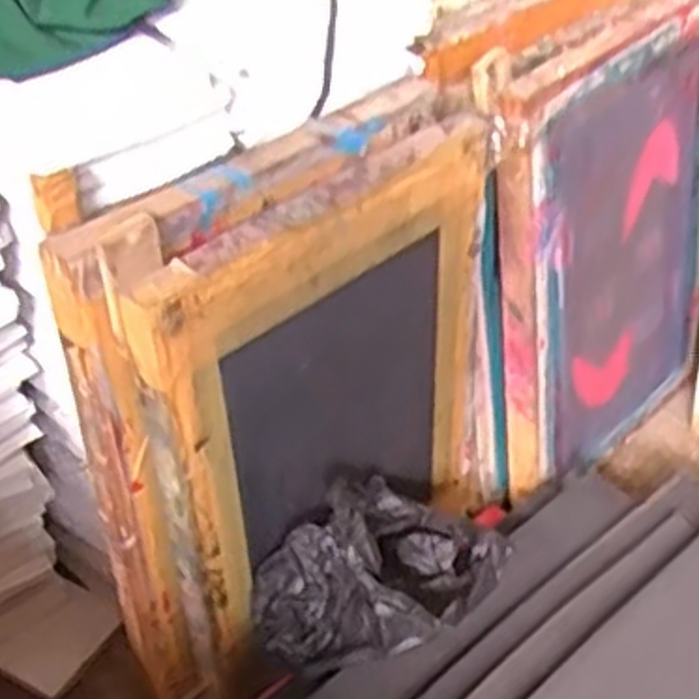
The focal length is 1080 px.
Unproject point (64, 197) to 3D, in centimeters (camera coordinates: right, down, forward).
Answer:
(-18.2, -9.5, 70.6)

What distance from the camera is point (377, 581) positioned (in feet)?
2.625

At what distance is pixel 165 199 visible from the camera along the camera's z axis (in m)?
0.751

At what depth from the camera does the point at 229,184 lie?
76.7 centimetres

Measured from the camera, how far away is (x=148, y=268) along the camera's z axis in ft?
2.334

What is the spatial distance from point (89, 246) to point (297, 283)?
151 mm

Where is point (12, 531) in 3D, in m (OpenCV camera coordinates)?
(-0.290, 0.157, 0.909)

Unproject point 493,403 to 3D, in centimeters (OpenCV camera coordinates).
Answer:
(14.2, 5.6, 106.5)

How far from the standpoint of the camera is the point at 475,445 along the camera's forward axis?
1073 mm

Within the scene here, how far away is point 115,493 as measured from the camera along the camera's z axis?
80.3 cm

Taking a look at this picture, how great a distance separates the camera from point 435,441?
3.331 ft

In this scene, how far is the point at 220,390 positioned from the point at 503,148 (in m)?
0.316

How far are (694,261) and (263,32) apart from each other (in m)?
0.617

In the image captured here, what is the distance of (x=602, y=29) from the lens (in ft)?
3.439

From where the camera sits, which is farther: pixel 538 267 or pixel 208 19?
pixel 538 267

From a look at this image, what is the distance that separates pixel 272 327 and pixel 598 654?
361 mm

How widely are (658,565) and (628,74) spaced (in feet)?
1.457

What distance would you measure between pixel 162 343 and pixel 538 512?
47.0 centimetres

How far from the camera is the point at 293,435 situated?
0.833 metres

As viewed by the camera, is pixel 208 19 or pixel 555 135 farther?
pixel 555 135

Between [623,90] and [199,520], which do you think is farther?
[623,90]
